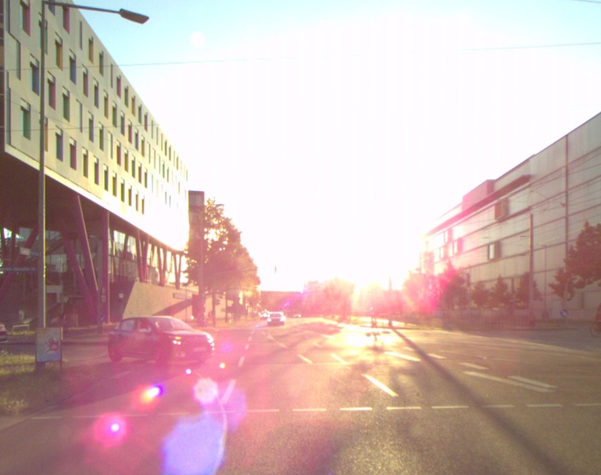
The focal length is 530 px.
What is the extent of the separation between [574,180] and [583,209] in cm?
495

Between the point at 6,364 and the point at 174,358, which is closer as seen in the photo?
the point at 174,358

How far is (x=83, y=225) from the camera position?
47.4 metres

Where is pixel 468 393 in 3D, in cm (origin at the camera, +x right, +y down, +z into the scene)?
(301, 286, 946)

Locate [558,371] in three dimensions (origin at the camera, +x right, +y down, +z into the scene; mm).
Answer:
(5964, 3187, 12329)

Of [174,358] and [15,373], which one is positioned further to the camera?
[174,358]

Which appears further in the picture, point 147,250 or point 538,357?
point 147,250

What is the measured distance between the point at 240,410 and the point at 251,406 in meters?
0.26

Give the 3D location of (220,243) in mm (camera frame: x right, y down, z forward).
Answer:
(-8260, 789, 52220)

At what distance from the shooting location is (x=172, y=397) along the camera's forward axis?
32.8ft

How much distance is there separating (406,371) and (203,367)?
6.00 metres

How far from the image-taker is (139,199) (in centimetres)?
6501

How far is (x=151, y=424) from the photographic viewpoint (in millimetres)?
7381

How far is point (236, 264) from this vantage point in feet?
174

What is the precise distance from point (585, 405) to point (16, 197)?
50.1 m

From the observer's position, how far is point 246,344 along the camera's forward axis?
938 inches

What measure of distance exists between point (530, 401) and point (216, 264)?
1802 inches

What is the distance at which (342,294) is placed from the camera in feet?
224

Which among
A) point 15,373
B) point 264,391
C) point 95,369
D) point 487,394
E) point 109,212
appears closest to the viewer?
point 487,394

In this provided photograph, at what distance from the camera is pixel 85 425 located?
7.56m

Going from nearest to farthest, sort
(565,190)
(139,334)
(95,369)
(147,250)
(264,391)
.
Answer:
(264,391) → (95,369) → (139,334) → (147,250) → (565,190)

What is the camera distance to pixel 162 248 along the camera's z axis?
2995 inches

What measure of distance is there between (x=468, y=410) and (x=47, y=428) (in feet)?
20.9
